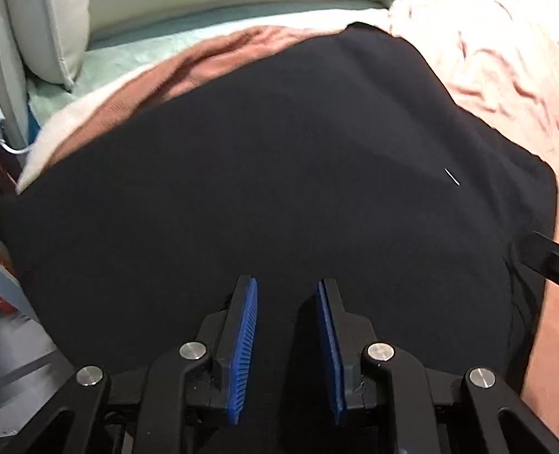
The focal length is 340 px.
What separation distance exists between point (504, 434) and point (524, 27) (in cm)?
78.7

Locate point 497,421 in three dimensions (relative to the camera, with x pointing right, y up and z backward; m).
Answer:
(0.045, -0.042, -0.052)

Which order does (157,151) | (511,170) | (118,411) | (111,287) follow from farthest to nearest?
(511,170)
(157,151)
(111,287)
(118,411)

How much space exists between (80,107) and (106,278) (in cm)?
19.6

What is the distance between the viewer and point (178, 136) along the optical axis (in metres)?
0.155

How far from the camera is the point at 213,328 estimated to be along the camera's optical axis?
0.093 meters

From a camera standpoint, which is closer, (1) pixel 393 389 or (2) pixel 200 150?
(1) pixel 393 389

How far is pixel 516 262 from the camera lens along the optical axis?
161 millimetres

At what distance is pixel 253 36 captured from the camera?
353 mm

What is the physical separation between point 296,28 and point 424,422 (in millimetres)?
460

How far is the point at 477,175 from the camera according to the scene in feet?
0.600

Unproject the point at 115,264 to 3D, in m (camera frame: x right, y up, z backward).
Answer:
(-0.066, -0.016, -0.125)

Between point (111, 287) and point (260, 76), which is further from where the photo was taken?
point (260, 76)

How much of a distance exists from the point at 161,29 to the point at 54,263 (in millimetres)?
376

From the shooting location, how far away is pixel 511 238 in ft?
0.555

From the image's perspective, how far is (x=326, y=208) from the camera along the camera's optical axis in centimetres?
15.1

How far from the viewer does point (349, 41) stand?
0.210 metres

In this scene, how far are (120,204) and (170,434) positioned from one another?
0.107 m

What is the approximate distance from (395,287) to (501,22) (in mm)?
671

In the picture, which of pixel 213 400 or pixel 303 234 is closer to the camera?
pixel 213 400

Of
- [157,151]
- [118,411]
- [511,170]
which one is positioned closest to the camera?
[118,411]

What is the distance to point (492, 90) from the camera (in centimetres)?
45.3

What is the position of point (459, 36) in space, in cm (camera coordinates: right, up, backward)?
(31.7, 32.9, -46.5)
